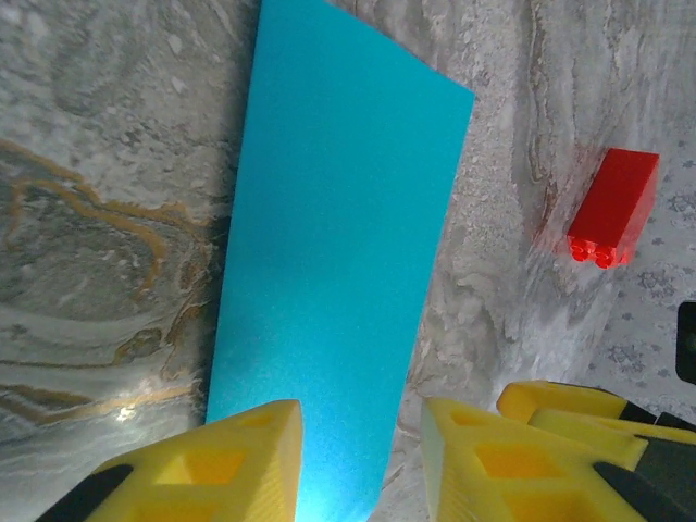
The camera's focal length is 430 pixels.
Input: I want to know how far the spot at (331, 452) is from the camera. Answer in m.
Output: 0.151 m
Input: which one closer to camera, the spot at (522, 413) or the spot at (271, 183)?
Output: The spot at (271, 183)
Input: Measure the straight-line distance from the spot at (522, 413) to the spot at (330, 182). Answer in m.
Output: 0.171 m
Input: Which has the lower depth value, the spot at (102, 132) or the spot at (330, 182)?
Output: The spot at (102, 132)
Input: Tell me how far into the scene the spot at (139, 182) sits, measured from the camera. Answer in m.
Output: 0.080 m
